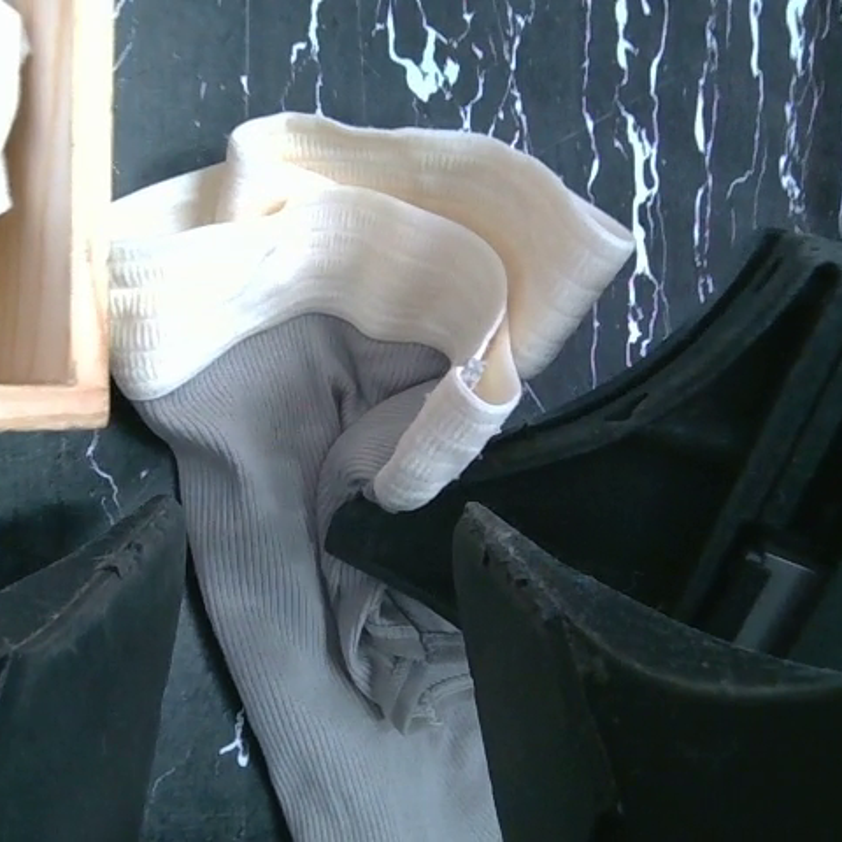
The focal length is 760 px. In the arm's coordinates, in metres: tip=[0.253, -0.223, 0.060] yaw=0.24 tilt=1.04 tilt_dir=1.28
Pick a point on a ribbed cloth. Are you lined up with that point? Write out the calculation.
Ribbed cloth: pixel (360, 272)
Spot straight below the gripper: (209, 498)
Error right in the picture ≈ 0.018 m
Error up in the picture ≈ 0.051 m
Picture right, in the arm's axes = (cos(yaw), sin(yaw)) = (cos(0.24), sin(0.24)) = (0.971, 0.238)
Picture up, in the arm's axes = (-sin(yaw), cos(yaw)) = (-0.238, 0.971)
Move = error right × picture right + error up × picture up = 0.018 × (0.971, 0.238) + 0.051 × (-0.238, 0.971) = (0.005, 0.054) m
New position = tip + move = (0.253, -0.223) + (0.005, 0.054) = (0.258, -0.169) m
Distance to move = √(0.005² + 0.054²) = 0.054 m
Lined up (within 0.02 m)? 0.054 ≥ 0.02, so no
